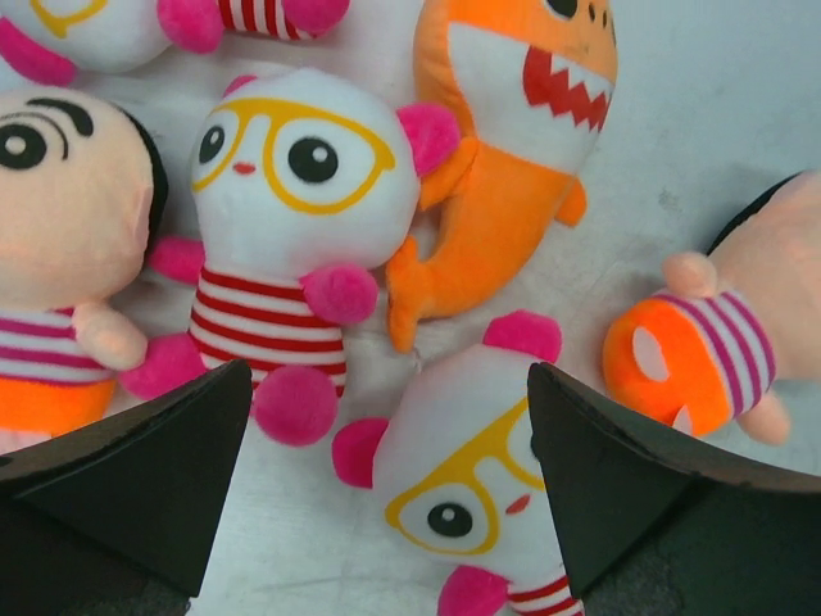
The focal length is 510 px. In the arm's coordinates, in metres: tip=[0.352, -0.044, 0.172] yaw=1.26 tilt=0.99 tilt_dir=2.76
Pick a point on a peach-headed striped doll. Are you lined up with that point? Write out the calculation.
Peach-headed striped doll: pixel (697, 356)
Where the gripper would land, going straight down: (373, 367)
Gap right in the image ≈ 0.162 m
Gap up in the image ≈ 0.008 m
Image right, in the arm's axes = (cos(yaw), sin(yaw)) = (cos(1.26), sin(1.26)) = (0.306, 0.952)
Image up, in the arm's axes = (-sin(yaw), cos(yaw)) = (-0.952, 0.306)
Move = gap right * image right + gap up * image up = 0.162 * (0.306, 0.952) + 0.008 * (-0.952, 0.306) = (0.042, 0.157) m
Goal = tip + move = (0.352, -0.044) + (0.042, 0.157) = (0.394, 0.113) m
Length of the move = sqrt(0.042^2 + 0.157^2) = 0.163 m
Lined up (within 0.02 m)? 0.163 >= 0.02, so no
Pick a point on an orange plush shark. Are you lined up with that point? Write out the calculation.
Orange plush shark: pixel (522, 69)
Where the gripper would land, going straight down: (373, 367)
Gap right in the image ≈ 0.064 m
Gap up in the image ≈ 0.140 m
Image right, in the arm's axes = (cos(yaw), sin(yaw)) = (cos(1.26), sin(1.26)) = (0.306, 0.952)
Image up, in the arm's axes = (-sin(yaw), cos(yaw)) = (-0.952, 0.306)
Move = gap right * image right + gap up * image up = 0.064 * (0.306, 0.952) + 0.140 * (-0.952, 0.306) = (-0.114, 0.104) m
Goal = tip + move = (0.352, -0.044) + (-0.114, 0.104) = (0.238, 0.060) m
Length of the move = sqrt((-0.114)^2 + 0.104^2) = 0.154 m
Lined up (within 0.02 m)? 0.154 >= 0.02, so no
